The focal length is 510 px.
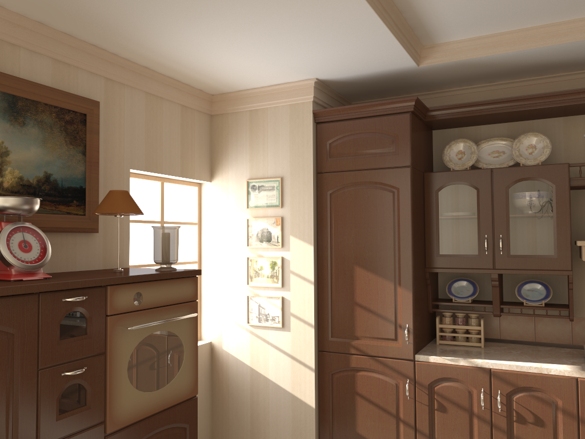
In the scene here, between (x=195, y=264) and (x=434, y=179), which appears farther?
(x=195, y=264)

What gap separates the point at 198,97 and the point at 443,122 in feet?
5.29

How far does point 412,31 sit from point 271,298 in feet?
5.90

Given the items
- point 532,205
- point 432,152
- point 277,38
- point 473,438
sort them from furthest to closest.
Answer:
point 432,152
point 532,205
point 473,438
point 277,38

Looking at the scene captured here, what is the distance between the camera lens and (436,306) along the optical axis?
11.0 feet

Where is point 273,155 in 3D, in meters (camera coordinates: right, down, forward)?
(-0.13, -0.42, 3.32)

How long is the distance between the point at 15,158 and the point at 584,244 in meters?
2.80

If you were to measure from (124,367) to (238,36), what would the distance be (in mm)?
1631

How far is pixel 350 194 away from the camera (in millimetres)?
3105

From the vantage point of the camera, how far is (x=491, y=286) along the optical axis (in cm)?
327

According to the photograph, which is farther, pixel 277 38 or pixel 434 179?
pixel 434 179

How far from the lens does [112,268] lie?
107 inches

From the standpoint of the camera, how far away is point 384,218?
3000 mm

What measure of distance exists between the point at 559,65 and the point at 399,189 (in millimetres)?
1175

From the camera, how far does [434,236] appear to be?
3.15 metres

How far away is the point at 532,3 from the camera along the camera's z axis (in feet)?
7.84

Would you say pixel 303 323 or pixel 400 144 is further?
pixel 303 323

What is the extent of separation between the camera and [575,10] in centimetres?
246

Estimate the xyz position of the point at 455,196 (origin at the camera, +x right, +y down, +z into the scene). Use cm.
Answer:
(100, -14, 311)

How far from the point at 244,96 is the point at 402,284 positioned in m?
1.61

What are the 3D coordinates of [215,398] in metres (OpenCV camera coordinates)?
(-0.53, 1.22, 3.46)

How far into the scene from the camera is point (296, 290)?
321 centimetres

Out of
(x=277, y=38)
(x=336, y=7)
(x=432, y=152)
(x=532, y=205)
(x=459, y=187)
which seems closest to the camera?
(x=336, y=7)
